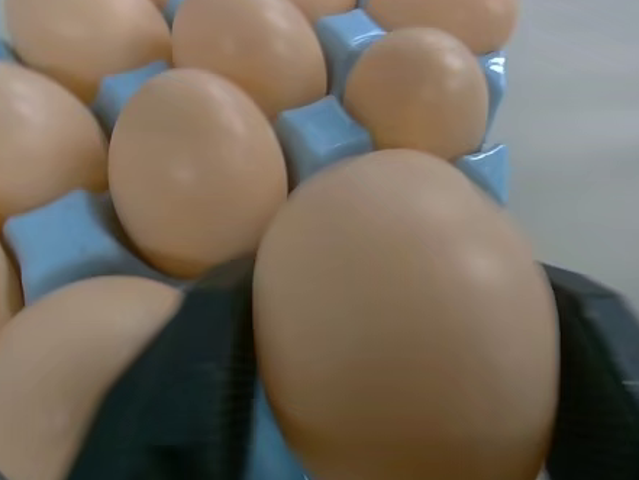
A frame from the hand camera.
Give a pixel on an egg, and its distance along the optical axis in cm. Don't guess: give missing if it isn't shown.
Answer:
(404, 340), 6.6 cm
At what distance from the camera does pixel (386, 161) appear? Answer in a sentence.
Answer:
Looking through the camera, pixel (386, 161) is about 8.1 cm away.
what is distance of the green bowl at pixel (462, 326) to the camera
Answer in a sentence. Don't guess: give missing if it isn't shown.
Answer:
missing
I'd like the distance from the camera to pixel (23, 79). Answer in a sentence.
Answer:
Looking through the camera, pixel (23, 79) is about 13.2 cm away.
